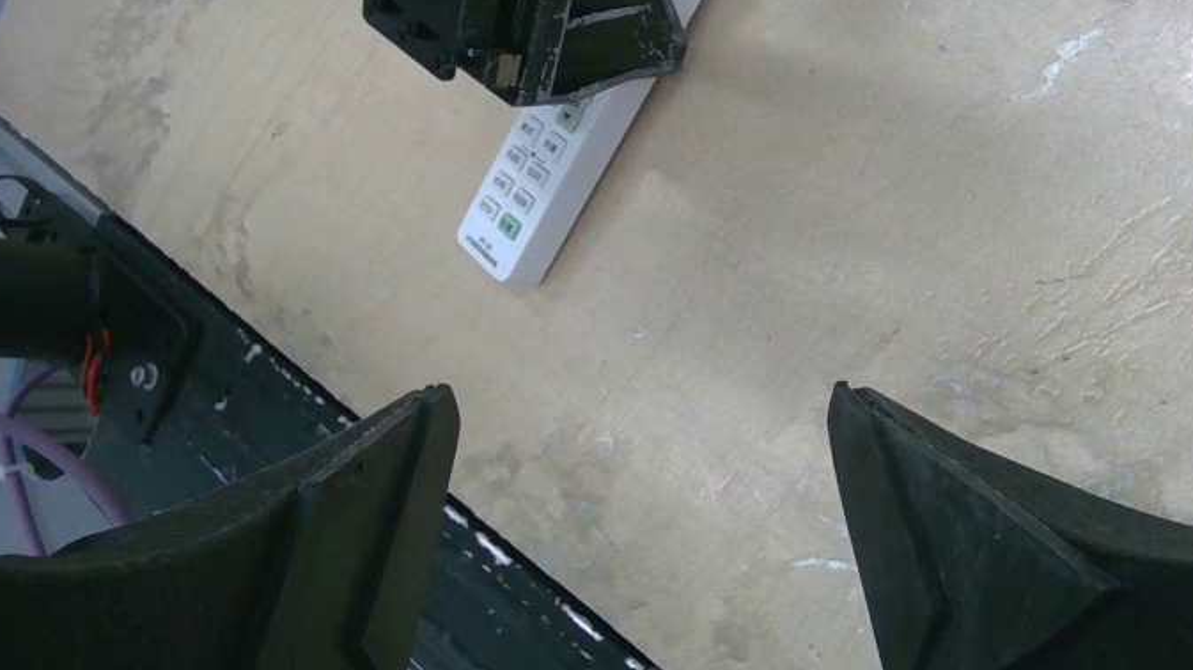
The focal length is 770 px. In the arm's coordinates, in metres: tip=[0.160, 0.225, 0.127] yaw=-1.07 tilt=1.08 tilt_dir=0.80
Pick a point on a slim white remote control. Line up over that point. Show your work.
Slim white remote control: pixel (562, 140)
Spot straight below the gripper: (816, 397)
Offset right in the picture ≈ -0.083 m
Offset up in the picture ≈ 0.092 m
Picture right, in the arm's axes = (cos(yaw), sin(yaw)) = (cos(-1.07), sin(-1.07)) = (0.480, -0.877)
Picture up, in the arm's axes = (-sin(yaw), cos(yaw)) = (0.877, 0.480)
Move = offset right × picture right + offset up × picture up = -0.083 × (0.480, -0.877) + 0.092 × (0.877, 0.480) = (0.041, 0.117) m
Goal = tip + move = (0.160, 0.225) + (0.041, 0.117) = (0.201, 0.342) m
Length of the move = √(0.041² + 0.117²) = 0.124 m
Lined up before moving (within 0.02 m)? 0.124 ≥ 0.02, so no
